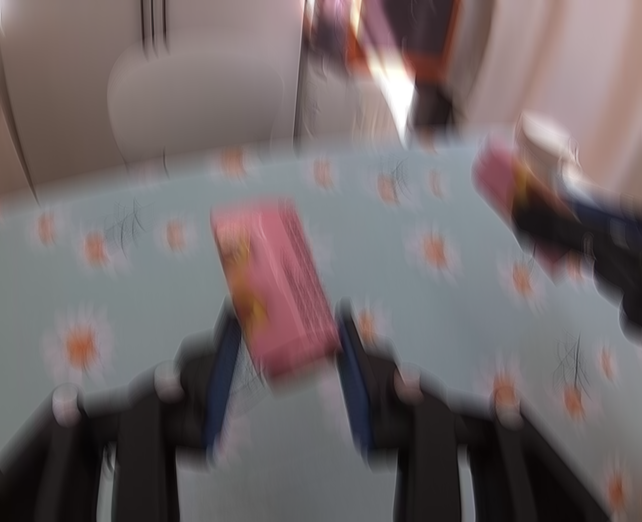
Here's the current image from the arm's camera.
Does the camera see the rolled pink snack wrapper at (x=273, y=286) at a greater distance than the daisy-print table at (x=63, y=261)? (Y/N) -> N.
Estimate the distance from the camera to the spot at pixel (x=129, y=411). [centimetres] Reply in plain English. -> That's 6.4 centimeters.
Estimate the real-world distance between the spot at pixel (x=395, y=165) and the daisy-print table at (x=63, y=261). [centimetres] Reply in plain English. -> About 39.1 centimeters apart.
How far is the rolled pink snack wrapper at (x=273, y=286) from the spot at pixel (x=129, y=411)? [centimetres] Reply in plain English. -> Roughly 5.7 centimeters.
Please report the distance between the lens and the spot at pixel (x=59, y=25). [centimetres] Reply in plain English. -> The spot at pixel (x=59, y=25) sits about 58.8 centimeters away.
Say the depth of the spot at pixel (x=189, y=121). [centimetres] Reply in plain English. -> About 66.6 centimeters from the camera.
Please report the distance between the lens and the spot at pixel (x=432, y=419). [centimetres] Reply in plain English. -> Estimated at 7.0 centimeters.
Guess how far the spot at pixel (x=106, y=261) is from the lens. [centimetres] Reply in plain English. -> The depth is 24.9 centimeters.
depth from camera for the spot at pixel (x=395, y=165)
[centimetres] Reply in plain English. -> Somewhere near 42.7 centimeters.
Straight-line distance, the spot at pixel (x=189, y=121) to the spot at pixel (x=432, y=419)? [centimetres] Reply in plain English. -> Straight line: 75.0 centimeters.
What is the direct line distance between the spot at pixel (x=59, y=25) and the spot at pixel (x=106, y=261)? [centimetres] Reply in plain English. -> Just about 91.6 centimeters.
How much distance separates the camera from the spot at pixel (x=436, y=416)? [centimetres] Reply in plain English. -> It's about 7.0 centimeters away.
